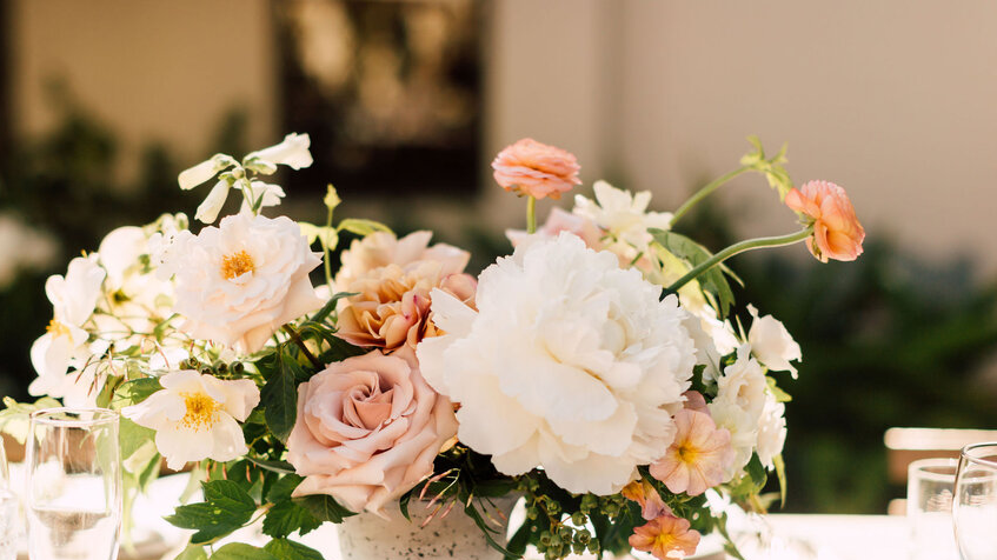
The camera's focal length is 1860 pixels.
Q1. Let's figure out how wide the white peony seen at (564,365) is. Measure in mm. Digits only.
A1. 133

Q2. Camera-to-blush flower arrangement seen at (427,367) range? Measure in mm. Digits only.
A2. 975

